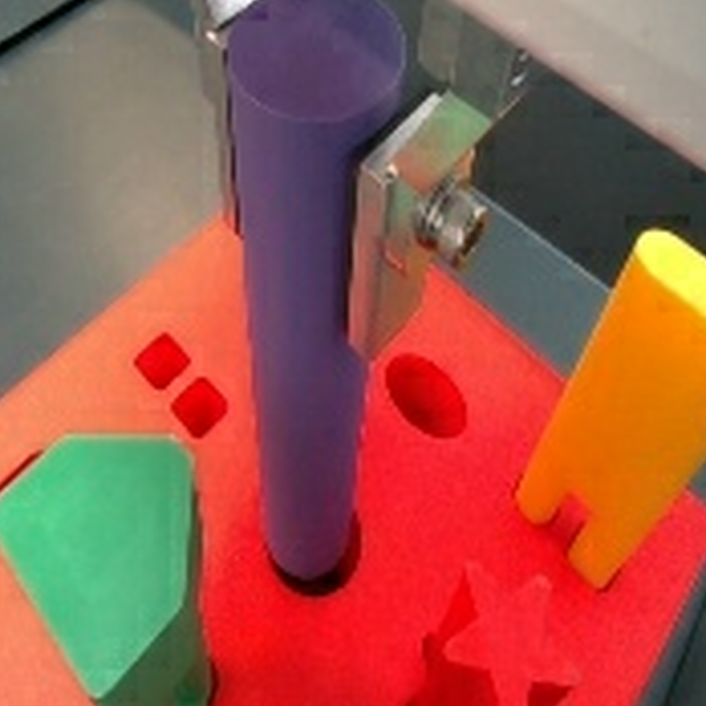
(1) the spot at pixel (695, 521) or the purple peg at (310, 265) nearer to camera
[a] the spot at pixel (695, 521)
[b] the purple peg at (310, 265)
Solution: b
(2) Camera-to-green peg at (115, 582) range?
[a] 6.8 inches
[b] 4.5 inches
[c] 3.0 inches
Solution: b
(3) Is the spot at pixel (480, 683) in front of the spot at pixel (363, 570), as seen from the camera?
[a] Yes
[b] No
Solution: a
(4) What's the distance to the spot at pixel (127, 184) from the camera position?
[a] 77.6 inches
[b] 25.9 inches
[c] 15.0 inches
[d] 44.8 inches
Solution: c
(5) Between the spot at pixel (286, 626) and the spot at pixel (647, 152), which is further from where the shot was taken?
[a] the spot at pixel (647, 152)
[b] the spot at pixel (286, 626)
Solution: a
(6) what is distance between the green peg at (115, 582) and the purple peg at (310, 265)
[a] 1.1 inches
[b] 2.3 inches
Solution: b
